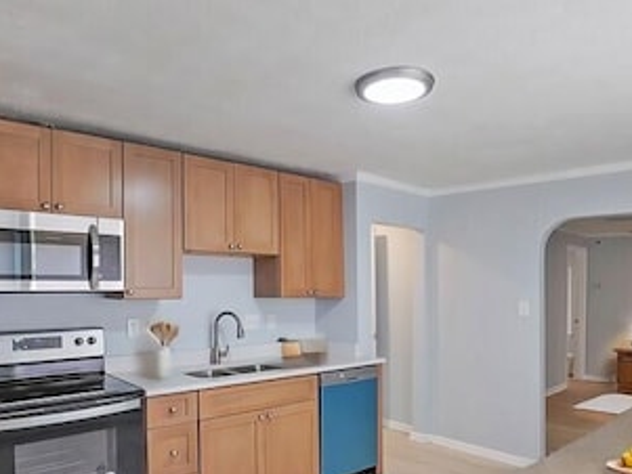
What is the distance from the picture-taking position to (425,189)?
4963 millimetres

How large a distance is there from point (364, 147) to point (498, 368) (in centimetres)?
229

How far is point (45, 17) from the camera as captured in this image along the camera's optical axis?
5.86 feet

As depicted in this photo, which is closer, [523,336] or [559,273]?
[523,336]

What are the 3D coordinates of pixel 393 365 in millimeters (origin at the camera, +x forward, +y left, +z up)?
(5508, -775, -1370)

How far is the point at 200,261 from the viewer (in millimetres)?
3682

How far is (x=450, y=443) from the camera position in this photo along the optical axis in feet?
15.5

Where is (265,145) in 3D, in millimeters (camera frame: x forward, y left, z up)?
(3378, 332, 533)

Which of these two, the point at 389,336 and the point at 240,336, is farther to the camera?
the point at 389,336

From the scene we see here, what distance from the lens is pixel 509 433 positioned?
4388mm

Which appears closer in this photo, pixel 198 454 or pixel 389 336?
pixel 198 454

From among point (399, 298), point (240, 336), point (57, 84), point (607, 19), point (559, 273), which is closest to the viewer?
point (607, 19)

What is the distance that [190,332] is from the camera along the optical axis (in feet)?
11.7

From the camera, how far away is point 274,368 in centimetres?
358

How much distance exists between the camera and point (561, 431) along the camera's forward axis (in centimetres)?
554

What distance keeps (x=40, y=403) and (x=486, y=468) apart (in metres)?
3.45

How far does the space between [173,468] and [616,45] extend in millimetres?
2737

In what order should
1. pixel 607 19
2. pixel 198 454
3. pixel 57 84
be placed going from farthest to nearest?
pixel 198 454, pixel 57 84, pixel 607 19

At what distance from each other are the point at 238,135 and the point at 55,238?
3.82 ft

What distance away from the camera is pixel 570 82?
253cm

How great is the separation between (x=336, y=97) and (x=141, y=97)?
0.90 meters

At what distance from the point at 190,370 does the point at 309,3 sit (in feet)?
7.94

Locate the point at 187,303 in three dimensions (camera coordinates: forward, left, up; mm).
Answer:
(3573, 895, -470)
